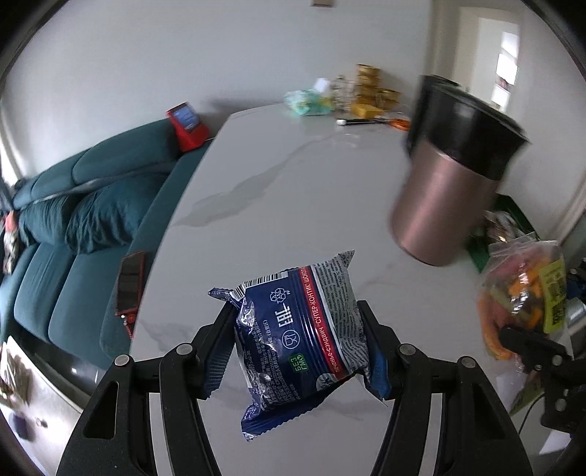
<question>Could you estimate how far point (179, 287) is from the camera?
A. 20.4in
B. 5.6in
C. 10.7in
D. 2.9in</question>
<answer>C. 10.7in</answer>
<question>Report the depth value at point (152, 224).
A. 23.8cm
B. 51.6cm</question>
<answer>B. 51.6cm</answer>
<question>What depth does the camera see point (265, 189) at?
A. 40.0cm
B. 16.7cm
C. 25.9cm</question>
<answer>A. 40.0cm</answer>
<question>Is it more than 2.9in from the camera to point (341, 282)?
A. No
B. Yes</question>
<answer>B. Yes</answer>
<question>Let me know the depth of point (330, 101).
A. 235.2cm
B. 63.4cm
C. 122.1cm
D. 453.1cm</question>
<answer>B. 63.4cm</answer>
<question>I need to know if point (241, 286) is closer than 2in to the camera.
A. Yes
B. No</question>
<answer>B. No</answer>
